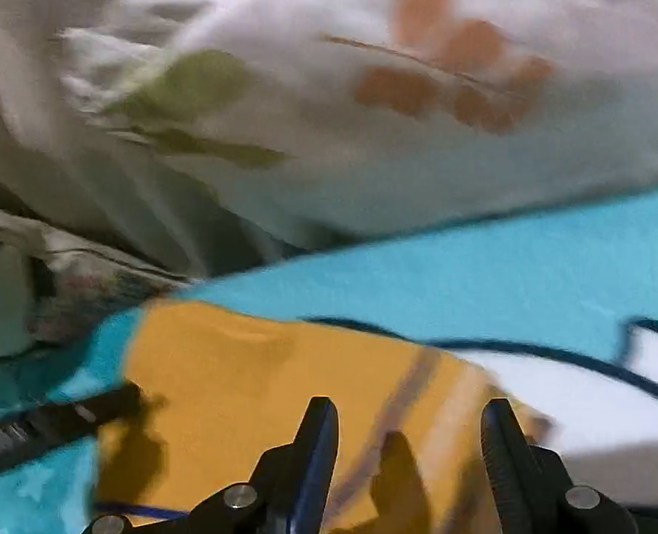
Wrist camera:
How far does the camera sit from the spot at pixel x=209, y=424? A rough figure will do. 8 in
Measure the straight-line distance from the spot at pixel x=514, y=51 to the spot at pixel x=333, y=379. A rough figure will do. 6 in
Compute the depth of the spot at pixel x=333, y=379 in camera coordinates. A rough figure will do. 8 in
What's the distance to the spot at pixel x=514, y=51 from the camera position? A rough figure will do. 6 in
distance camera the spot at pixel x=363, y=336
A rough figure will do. 8 in
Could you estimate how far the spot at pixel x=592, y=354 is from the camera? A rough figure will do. 8 in
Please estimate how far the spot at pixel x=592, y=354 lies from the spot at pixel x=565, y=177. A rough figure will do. 4 in
